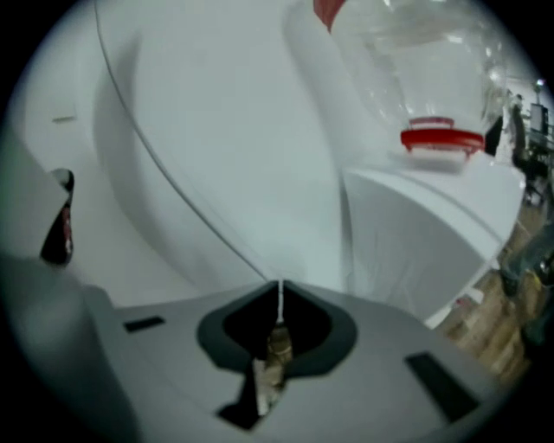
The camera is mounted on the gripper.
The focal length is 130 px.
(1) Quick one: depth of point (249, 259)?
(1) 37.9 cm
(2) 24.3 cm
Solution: (1)
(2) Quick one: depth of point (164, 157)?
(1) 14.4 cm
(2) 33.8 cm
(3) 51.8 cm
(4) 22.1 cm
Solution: (4)
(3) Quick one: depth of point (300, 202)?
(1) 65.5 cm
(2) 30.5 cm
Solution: (2)
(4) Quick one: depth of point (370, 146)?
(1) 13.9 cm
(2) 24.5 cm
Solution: (2)
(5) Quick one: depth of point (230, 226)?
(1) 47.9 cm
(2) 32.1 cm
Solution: (2)
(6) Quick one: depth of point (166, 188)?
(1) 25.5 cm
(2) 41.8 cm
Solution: (1)
